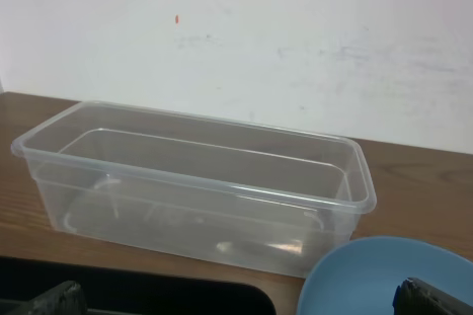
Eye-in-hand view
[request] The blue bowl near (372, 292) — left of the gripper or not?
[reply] No
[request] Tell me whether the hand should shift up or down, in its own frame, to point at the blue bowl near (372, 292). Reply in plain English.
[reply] In the tool frame, pointing straight at the blue bowl near (372, 292) requires the gripper to move down.
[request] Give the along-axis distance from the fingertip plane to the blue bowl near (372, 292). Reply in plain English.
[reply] The approach-axis offset between the TCP and the blue bowl near (372, 292) is 131 millimeters.
